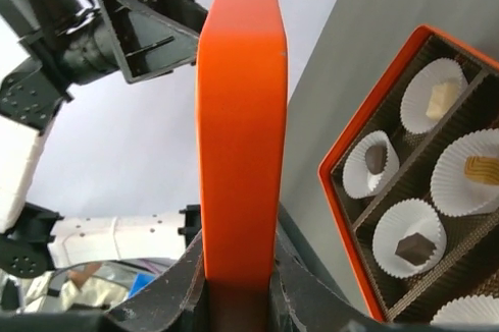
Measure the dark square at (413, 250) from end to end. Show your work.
Actual size ≈ 2.7 cm
Endpoints: (407, 261), (423, 236)
Size in pixels = √((423 − 407)² + (261 − 236)²) = 30 px
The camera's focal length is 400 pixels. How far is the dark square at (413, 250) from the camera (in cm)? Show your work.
Distance = focal length × actual size ÷ size in pixels = 400 × 2.7 ÷ 30 = 36.0 cm
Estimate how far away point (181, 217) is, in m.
0.602
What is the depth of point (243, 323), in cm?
10.2
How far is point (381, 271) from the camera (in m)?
0.366
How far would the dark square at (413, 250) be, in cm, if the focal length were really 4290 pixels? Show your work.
Distance = focal length × actual size ÷ size in pixels = 4290 × 2.7 ÷ 30 = 386.1 cm
